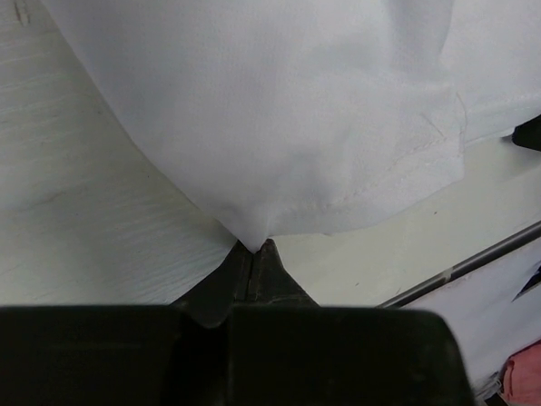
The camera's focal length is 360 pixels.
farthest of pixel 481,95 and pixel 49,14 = Pixel 481,95.
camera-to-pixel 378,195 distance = 142 millimetres.
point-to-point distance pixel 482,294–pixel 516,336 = 246 millimetres.
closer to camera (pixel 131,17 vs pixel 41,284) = Pixel 131,17.
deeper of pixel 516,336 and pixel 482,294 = Pixel 516,336.
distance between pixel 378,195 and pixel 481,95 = 66 millimetres.
